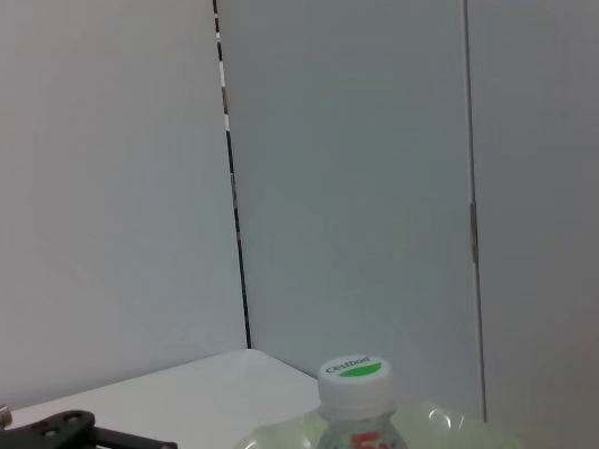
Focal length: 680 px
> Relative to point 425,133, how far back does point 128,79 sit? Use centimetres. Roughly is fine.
23 cm.
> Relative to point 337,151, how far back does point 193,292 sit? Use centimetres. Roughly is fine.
18 cm.
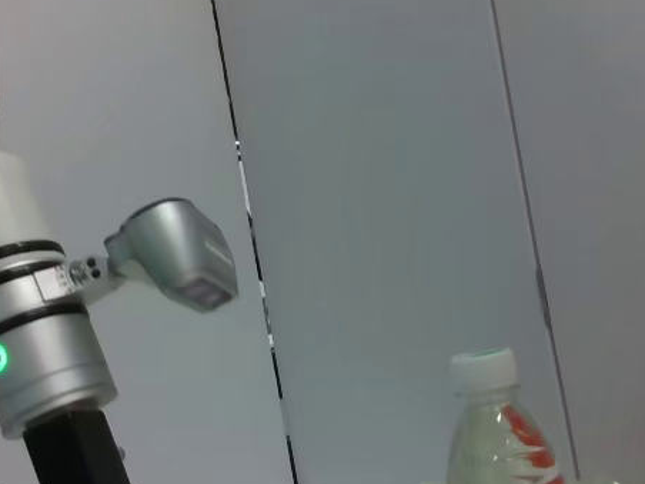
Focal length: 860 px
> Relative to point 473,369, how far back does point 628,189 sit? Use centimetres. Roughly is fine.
19 cm.
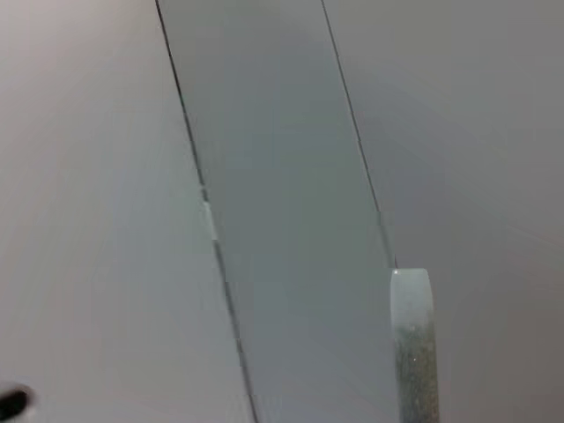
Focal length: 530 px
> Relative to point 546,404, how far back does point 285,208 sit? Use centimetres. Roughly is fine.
27 cm.
